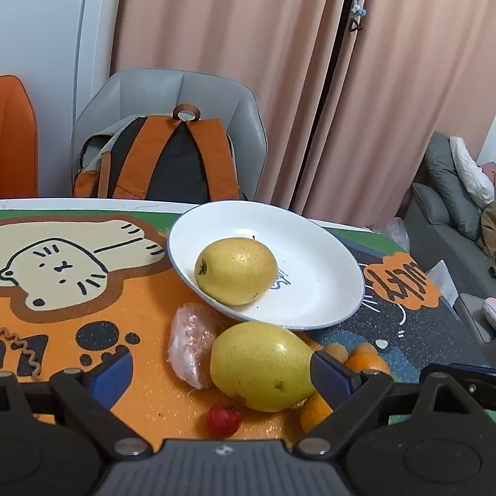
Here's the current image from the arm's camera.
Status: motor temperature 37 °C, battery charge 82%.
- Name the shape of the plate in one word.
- Round
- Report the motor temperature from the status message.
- 37 °C
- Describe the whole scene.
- A table with a colourful cartoon-animal cover holds a white plate with a yellow fruit on it, and more fruit and a plastic-wrapped item lie in front of it. Behind the table, an orange and black backpack rests on a grey chair. Pinkish curtains hang in the background, with a grey sofa to the right.
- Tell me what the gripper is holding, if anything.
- It doesn't appear to be holding anything; its jaws are open on either side of a large yellow-green fruit.
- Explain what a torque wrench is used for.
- A torque wrench is used to tighten bolts or nuts to a specific torque.
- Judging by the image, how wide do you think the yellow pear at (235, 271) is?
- Close to 2.6 in.
